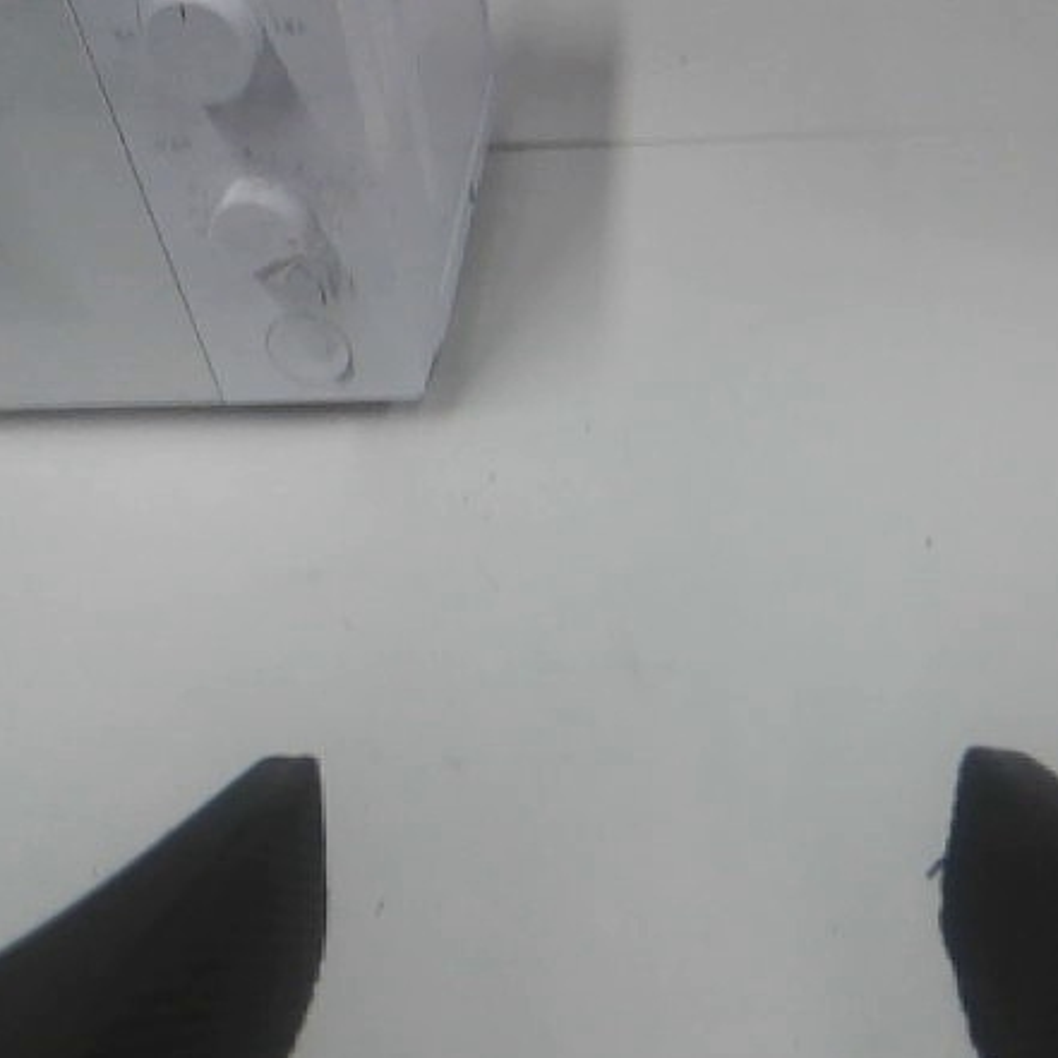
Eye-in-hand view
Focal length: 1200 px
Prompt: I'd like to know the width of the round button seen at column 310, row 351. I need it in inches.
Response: The span of the round button seen at column 310, row 351 from edge to edge is 1.4 inches.

